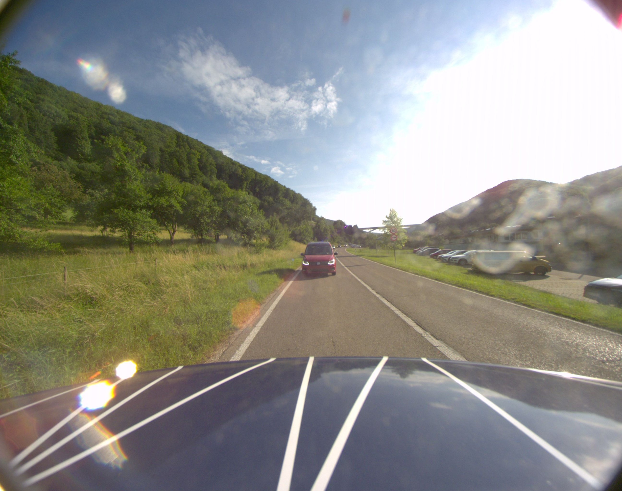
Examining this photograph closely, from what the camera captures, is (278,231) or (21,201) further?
(278,231)

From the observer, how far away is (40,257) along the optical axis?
40.5 ft

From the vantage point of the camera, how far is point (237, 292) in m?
7.03

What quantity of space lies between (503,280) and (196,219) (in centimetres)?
2676

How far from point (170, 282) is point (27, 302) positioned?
3.55 meters

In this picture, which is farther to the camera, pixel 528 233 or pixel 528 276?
pixel 528 233

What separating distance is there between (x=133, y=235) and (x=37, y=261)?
16.7 ft

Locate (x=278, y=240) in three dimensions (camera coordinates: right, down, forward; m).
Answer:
(-5.37, -1.12, 34.37)

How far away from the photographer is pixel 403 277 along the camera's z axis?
34.8 feet

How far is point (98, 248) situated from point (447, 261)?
3812 centimetres

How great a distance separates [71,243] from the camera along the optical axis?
1786 cm

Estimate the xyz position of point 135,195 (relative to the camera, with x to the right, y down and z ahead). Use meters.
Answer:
(-12.75, -3.74, 15.74)

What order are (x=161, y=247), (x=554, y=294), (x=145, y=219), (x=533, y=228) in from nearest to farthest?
(x=554, y=294)
(x=145, y=219)
(x=161, y=247)
(x=533, y=228)

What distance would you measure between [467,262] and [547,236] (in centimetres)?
1467

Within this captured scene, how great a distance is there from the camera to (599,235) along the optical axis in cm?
2017

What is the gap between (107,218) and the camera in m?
14.8

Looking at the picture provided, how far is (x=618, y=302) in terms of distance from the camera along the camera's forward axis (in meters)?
8.23

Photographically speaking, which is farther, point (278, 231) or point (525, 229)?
point (525, 229)

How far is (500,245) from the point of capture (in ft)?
151

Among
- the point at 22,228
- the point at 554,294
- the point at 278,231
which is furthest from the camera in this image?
the point at 278,231

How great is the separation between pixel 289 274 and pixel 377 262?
391 inches

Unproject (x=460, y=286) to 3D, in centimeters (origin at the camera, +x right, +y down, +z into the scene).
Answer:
(552, 145, 812)

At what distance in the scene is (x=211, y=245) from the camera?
907 inches
